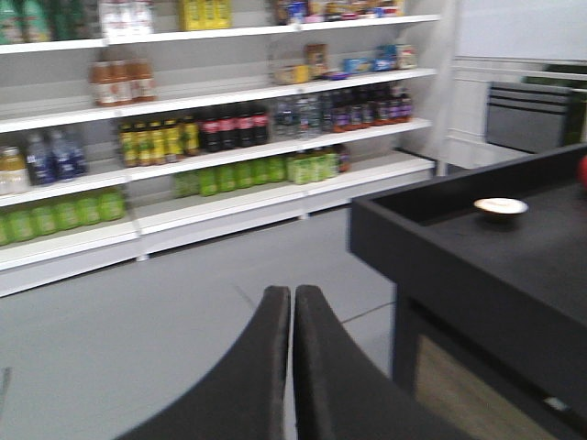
- Need depth of the point at 321,104 from the camera. [metres] Use a full sentence.
- Seen from the camera, the point at 321,104 lies at a depth of 2.61 m.
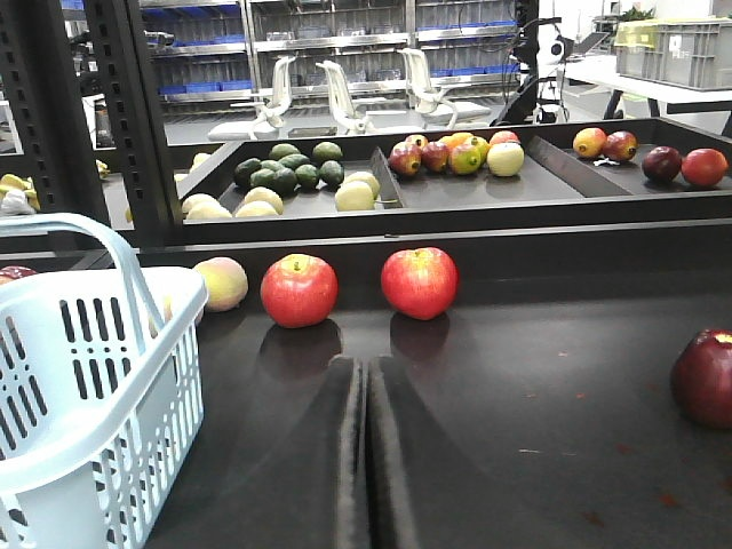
- Need depth of the point at 56,246 from the camera. [metres] Use a full sentence.
- Seen from the camera, the point at 56,246 lies at a depth of 0.86 m.
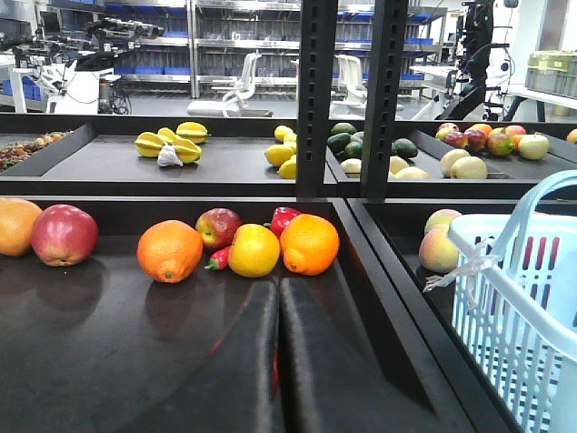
- Need depth of the point at 251,367 from the camera. [metres] Use a full sentence.
- Seen from the camera, the point at 251,367 lies at a depth of 0.08 m.
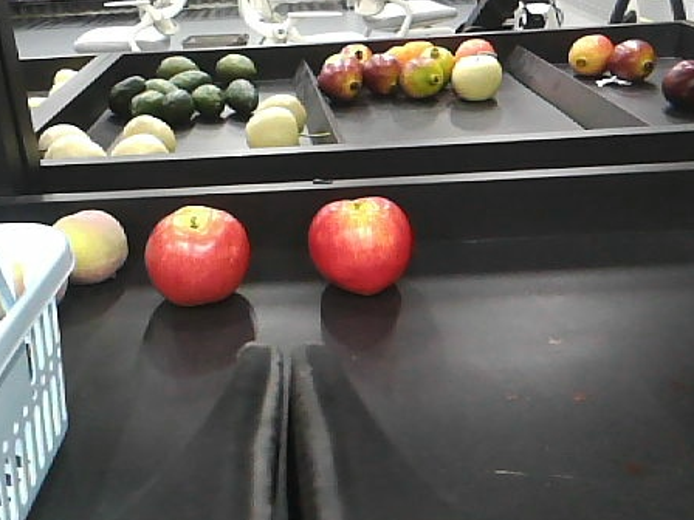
- Need depth of the point at 307,274 from the camera. [metres] Use a full sentence.
- Seen from the camera, the point at 307,274 lies at a depth of 0.78 m.
